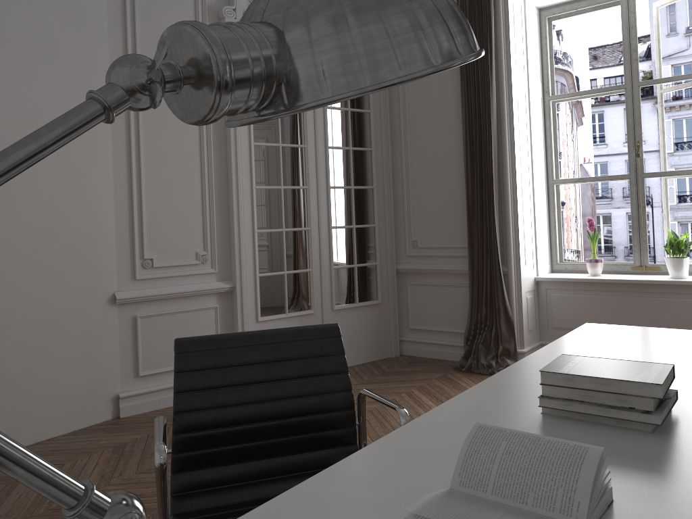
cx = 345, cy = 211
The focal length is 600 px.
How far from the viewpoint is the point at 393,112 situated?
543 centimetres

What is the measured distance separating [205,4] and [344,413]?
3.57 m

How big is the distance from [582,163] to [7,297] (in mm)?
6696

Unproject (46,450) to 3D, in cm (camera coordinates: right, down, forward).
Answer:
(-169, 135, 337)

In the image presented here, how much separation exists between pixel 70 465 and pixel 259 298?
68.0 inches

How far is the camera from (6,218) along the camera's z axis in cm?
342

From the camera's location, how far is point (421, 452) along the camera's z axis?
47.6 inches

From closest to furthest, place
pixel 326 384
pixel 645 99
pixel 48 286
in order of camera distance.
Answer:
pixel 326 384 → pixel 48 286 → pixel 645 99

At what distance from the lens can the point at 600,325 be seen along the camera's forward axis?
8.08 feet

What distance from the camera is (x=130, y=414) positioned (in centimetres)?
393

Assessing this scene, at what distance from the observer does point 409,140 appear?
532 centimetres

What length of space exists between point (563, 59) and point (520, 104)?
3486 mm

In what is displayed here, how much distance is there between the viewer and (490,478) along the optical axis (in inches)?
38.7

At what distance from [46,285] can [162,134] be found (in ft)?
4.11

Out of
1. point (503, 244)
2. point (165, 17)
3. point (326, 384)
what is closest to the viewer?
point (326, 384)

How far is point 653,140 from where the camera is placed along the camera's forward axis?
732cm

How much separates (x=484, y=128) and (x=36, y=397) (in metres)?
3.65

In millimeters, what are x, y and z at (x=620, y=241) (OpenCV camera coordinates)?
(3459, 386, 7540)

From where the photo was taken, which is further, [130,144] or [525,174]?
[525,174]

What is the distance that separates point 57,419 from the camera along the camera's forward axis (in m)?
3.60

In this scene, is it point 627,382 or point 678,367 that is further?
point 678,367

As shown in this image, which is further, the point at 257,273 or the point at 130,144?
the point at 257,273

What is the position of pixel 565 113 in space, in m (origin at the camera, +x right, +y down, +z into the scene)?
(2.87, -1.27, 7.82)
